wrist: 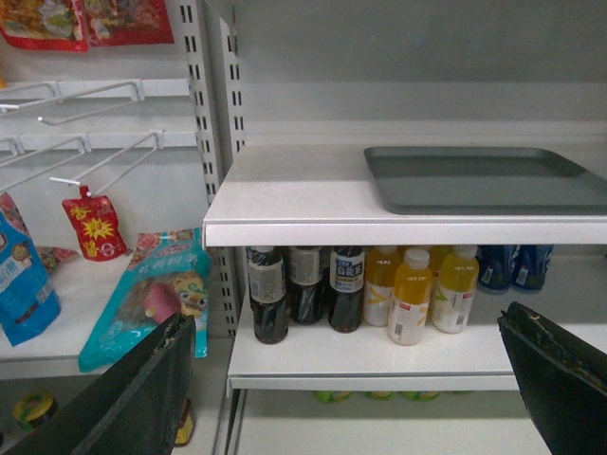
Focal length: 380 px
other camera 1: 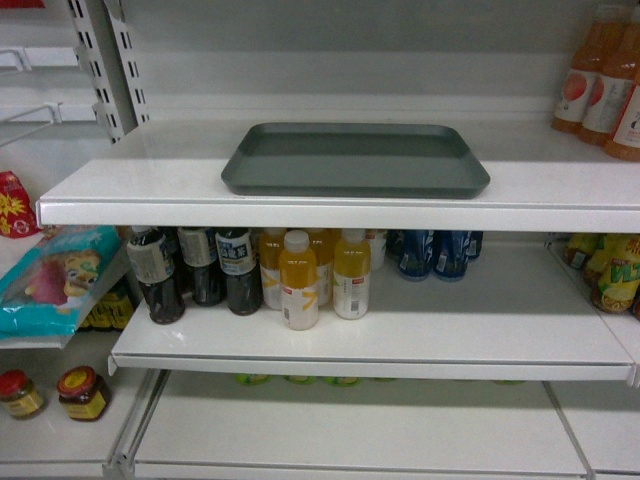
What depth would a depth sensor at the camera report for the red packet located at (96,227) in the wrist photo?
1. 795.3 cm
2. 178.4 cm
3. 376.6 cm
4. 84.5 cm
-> 4.
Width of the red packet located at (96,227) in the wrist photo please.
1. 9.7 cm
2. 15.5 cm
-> 1.
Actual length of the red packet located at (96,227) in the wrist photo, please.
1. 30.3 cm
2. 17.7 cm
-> 2.
